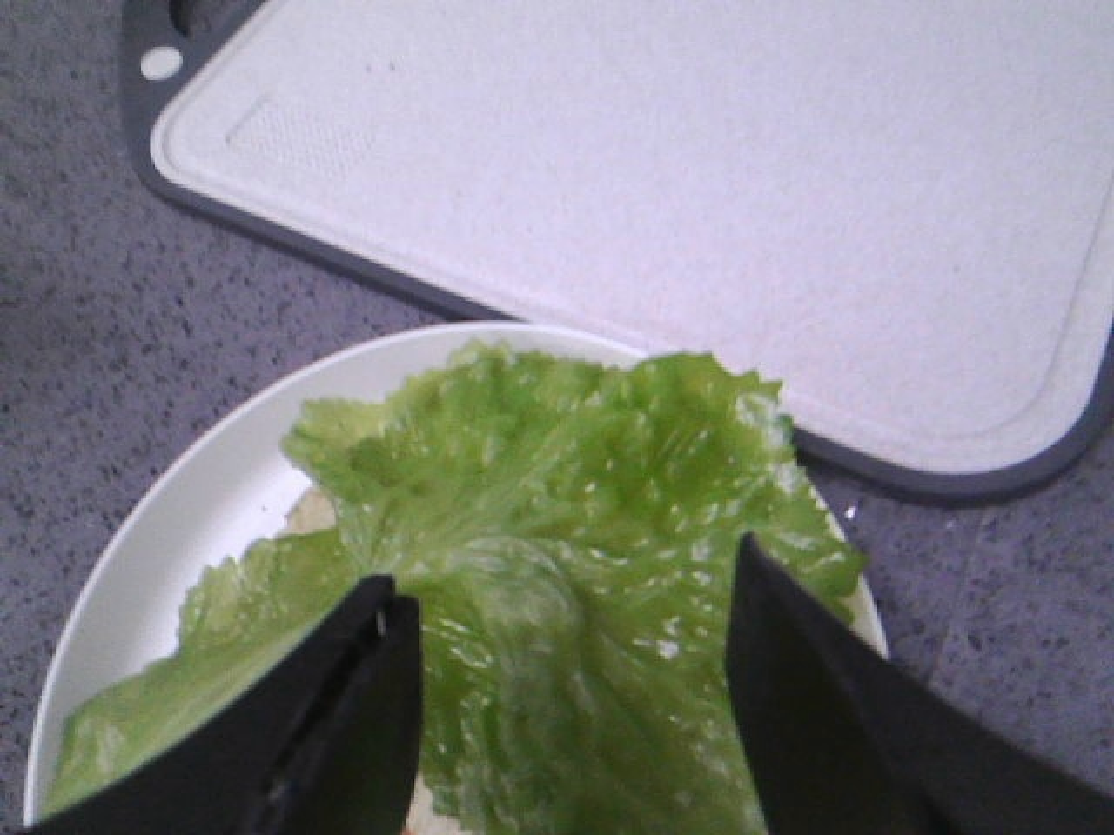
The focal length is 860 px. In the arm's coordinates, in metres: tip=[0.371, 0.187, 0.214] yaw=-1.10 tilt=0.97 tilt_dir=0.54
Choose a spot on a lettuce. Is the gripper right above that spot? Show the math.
Lettuce: pixel (557, 574)
Going straight down, the gripper lands at: (606, 727)
Error right in the image ~ -0.007 m
Error up in the image ~ 0.027 m
Image right, in the arm's axes = (cos(yaw), sin(yaw)) = (cos(-1.10), sin(-1.10)) = (0.454, -0.891)
Image up, in the arm's axes = (-sin(yaw), cos(yaw)) = (0.891, 0.454)
Move = error right * image right + error up * image up = -0.007 * (0.454, -0.891) + 0.027 * (0.891, 0.454) = (0.021, 0.018) m
New position = tip + move = (0.371, 0.187) + (0.021, 0.018) = (0.392, 0.205) m
Length of the move = sqrt(0.021**2 + 0.018**2) = 0.028 m
Lined up (within 0.02 m)? 0.028 >= 0.02, so no
